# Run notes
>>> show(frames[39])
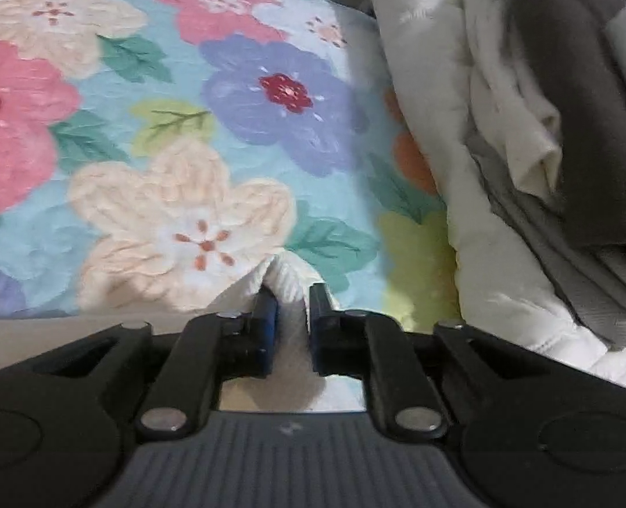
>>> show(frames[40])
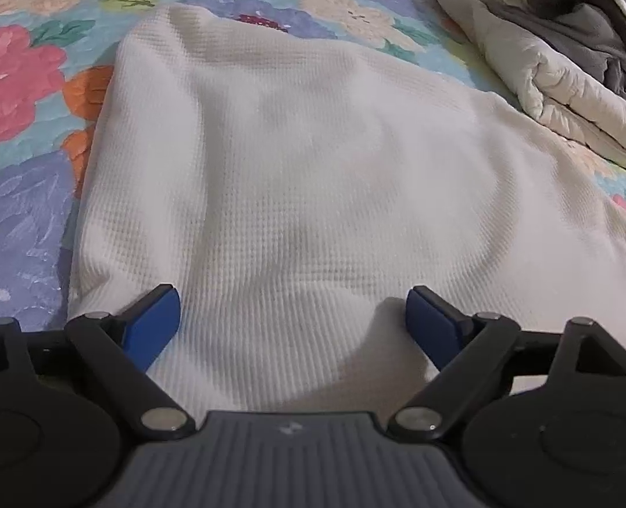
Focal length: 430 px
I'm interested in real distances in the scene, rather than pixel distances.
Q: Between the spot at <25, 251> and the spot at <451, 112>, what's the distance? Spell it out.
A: Twenty-six centimetres
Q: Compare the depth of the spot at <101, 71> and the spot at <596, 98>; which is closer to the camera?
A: The spot at <101, 71>
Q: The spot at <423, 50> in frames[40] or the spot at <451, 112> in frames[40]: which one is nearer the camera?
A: The spot at <451, 112> in frames[40]
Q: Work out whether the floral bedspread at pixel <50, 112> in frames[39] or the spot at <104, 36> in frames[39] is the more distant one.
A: The spot at <104, 36> in frames[39]
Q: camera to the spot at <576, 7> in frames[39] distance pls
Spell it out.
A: Twenty-eight centimetres
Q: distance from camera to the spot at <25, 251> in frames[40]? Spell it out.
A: Fifteen centimetres
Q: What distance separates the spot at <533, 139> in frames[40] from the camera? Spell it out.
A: Twenty-eight centimetres
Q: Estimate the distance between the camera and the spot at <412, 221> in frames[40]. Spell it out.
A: Nineteen centimetres
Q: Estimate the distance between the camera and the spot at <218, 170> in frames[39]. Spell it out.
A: Twenty-nine centimetres
